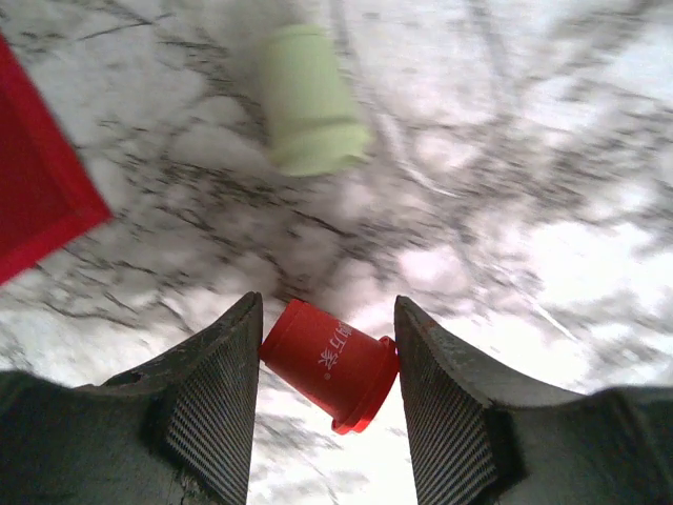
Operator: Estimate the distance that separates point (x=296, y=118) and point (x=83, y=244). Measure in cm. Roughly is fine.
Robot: Around 9 cm.
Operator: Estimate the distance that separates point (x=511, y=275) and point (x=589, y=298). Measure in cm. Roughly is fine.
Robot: Around 4 cm.
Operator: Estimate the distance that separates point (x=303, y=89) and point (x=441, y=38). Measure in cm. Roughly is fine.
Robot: Around 7 cm.
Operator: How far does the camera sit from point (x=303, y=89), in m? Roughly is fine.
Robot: Around 0.13 m.
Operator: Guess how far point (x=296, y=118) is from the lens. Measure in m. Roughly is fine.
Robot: Around 0.13 m.
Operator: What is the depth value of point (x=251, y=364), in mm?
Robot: Around 116 mm.
